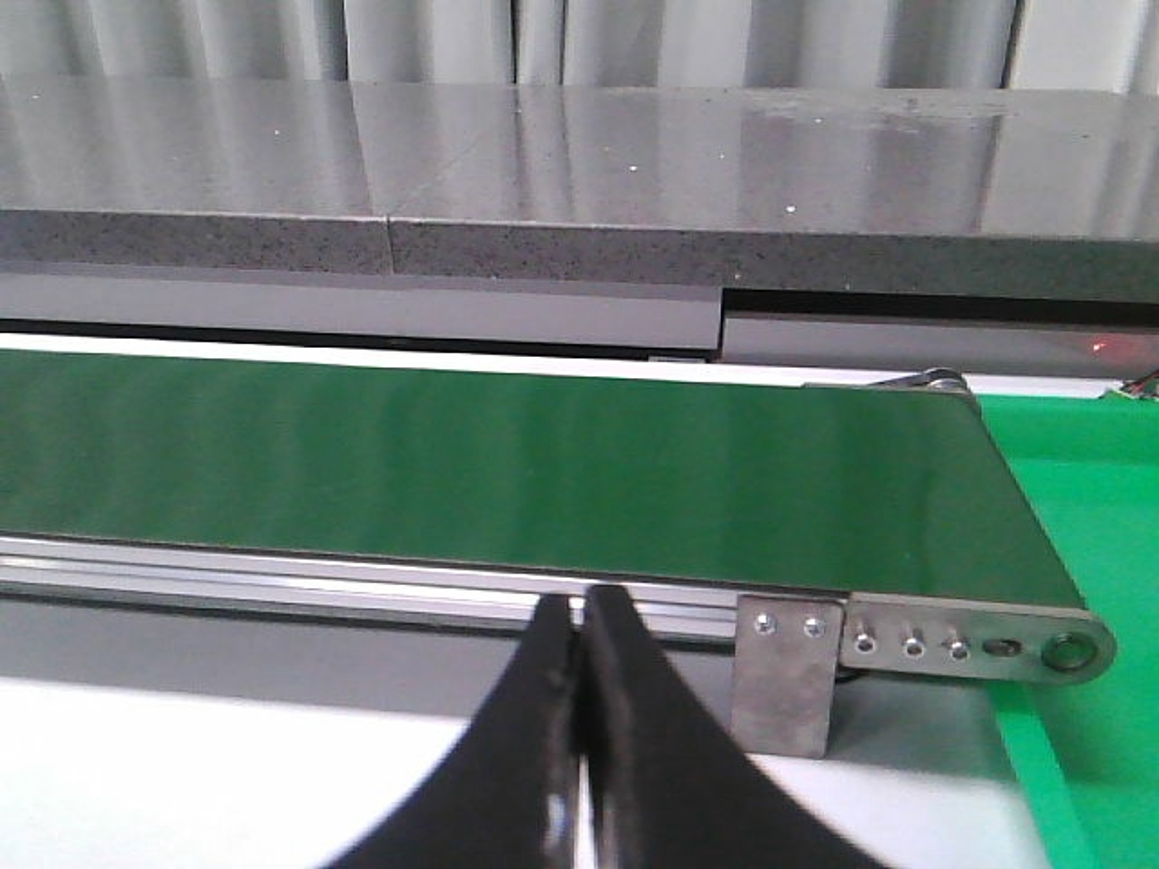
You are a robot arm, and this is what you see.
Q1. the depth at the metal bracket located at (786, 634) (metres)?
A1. 0.296 meters

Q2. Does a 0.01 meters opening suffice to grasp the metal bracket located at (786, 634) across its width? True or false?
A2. false

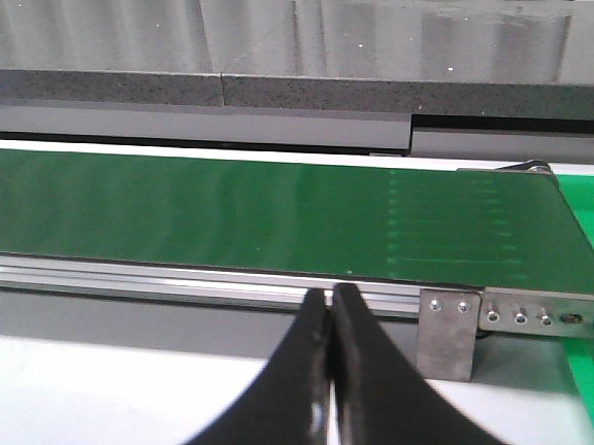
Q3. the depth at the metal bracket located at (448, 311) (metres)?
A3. 0.296 meters

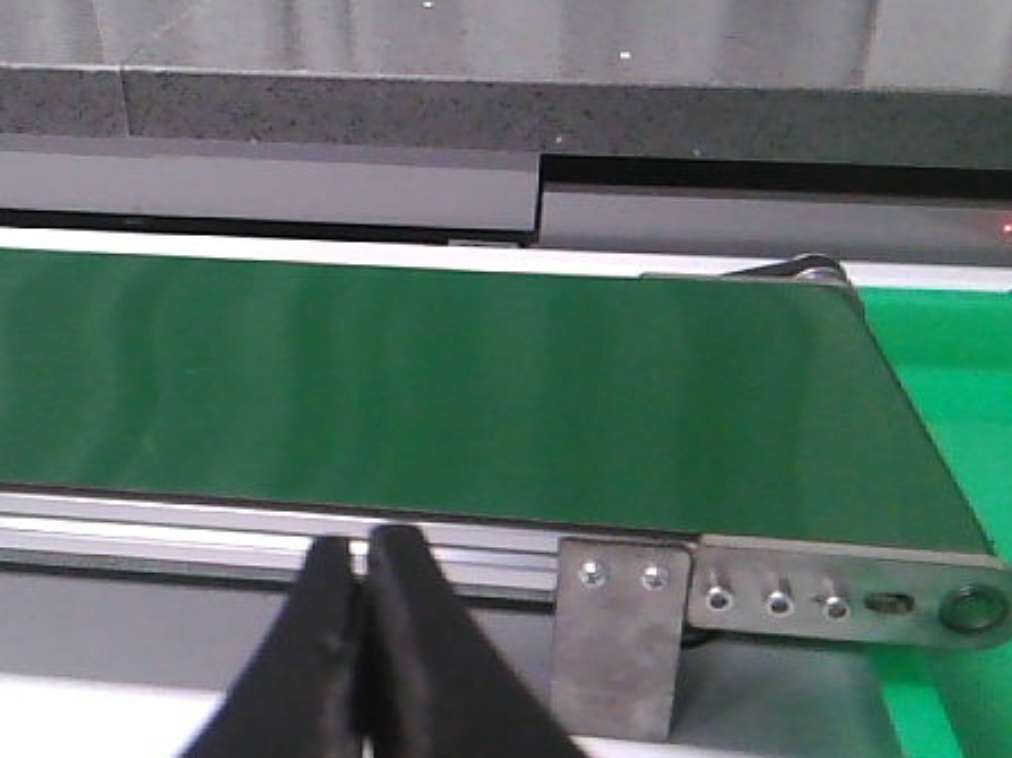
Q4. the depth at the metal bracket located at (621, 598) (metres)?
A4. 0.297 meters

